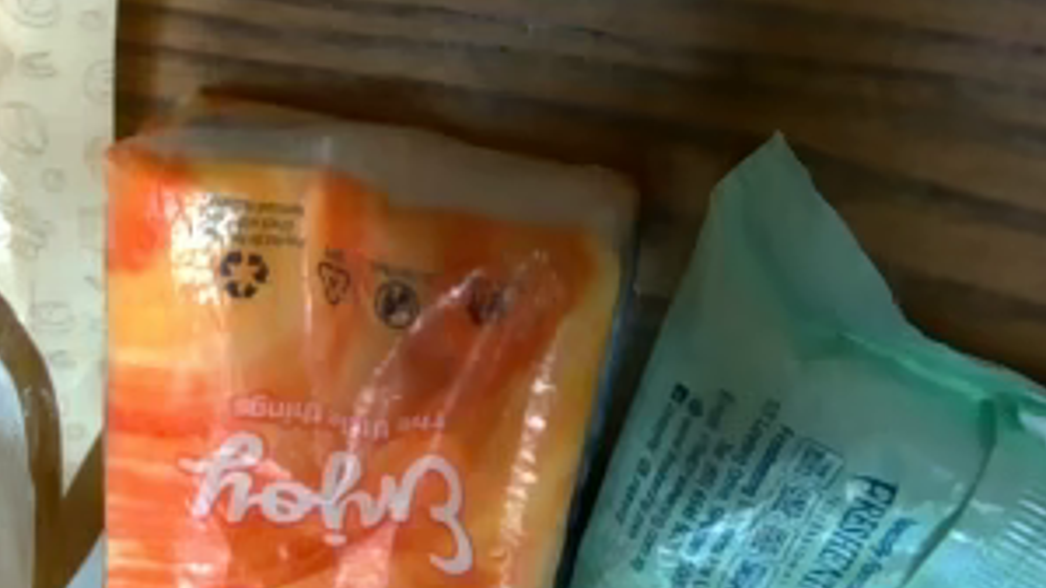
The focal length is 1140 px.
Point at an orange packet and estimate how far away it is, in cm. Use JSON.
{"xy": [362, 267], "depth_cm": 10.9}
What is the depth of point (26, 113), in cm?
12.4
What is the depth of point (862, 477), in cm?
10.3
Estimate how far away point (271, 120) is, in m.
0.126
